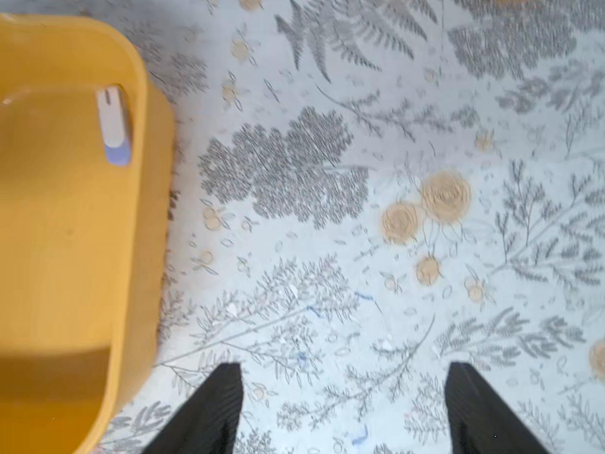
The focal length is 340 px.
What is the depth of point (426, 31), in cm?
28.2
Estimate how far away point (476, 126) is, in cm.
26.9
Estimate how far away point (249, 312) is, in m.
0.243
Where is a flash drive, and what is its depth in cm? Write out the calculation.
Pixel: (111, 100)
Opposite edges: (110, 86), (119, 165)
Size in pixels = √((119 − 110)² + (165 − 86)²) = 80 px
Real size ≈ 5.8 cm
Distance from the camera = focal length × real size ÷ size in pixels = 340 × 5.8 ÷ 80 = 24.6 cm
